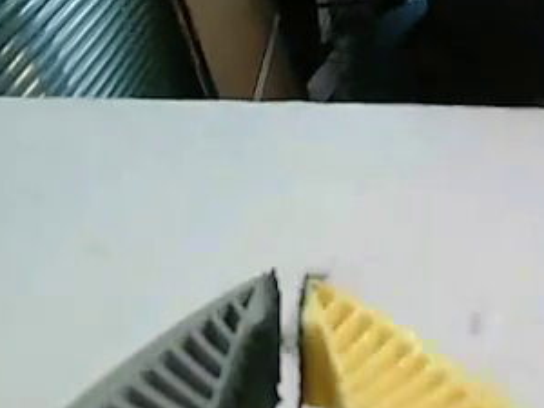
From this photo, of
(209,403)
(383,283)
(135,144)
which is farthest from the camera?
(135,144)

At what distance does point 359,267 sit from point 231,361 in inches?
14.33

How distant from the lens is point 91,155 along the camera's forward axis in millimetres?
623

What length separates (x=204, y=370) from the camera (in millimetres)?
104

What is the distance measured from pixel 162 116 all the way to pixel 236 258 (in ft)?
0.619

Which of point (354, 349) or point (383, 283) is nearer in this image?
point (354, 349)

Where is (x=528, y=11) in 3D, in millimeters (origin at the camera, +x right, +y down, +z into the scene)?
(249, -186, 767)

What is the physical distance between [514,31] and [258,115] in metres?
0.334

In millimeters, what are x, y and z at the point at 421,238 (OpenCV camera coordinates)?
(86, 20, 471)

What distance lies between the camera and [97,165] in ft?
2.003

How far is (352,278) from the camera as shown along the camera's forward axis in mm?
460

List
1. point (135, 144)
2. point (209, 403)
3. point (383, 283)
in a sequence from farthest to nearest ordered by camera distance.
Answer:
point (135, 144)
point (383, 283)
point (209, 403)

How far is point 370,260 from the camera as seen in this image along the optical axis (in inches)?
18.37

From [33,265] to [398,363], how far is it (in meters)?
0.466

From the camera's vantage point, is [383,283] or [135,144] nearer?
[383,283]

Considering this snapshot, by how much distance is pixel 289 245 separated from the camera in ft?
1.617

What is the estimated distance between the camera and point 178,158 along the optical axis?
0.596 m

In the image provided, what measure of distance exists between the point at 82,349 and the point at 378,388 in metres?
0.391

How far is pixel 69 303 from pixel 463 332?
0.232m

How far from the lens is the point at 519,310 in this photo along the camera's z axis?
41.3cm

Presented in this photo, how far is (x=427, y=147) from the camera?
53.9 cm

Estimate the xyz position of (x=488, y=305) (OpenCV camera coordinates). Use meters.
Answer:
(0.112, 0.052, 0.421)

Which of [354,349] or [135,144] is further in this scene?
[135,144]
